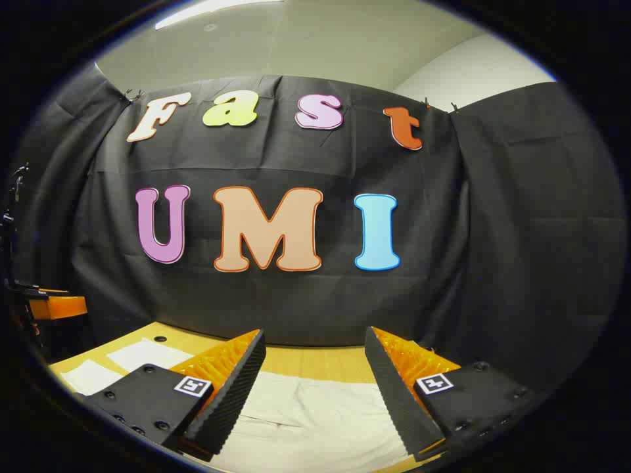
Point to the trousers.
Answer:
(314, 414)

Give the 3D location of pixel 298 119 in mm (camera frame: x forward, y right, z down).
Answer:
(729, -69, -534)

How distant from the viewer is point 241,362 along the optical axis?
0.094m

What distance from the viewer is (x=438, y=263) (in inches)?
29.08

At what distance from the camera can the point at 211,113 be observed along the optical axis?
66.9cm

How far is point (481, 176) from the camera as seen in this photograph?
2.350 feet

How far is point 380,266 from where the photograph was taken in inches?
27.65

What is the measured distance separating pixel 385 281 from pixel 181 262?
2.342 ft

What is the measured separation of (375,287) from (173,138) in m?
1.023

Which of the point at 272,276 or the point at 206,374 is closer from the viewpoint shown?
the point at 206,374

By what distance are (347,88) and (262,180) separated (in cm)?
72.1

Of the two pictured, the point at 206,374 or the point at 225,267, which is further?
the point at 225,267

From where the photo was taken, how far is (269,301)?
2.159ft

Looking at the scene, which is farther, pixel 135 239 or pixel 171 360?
pixel 135 239

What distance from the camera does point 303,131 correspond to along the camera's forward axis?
2.371 ft

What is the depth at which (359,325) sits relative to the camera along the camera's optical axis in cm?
68.3

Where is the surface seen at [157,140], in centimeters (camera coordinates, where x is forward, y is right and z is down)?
(60.3, -65.9, -46.4)

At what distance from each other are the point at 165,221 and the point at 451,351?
4.406 ft
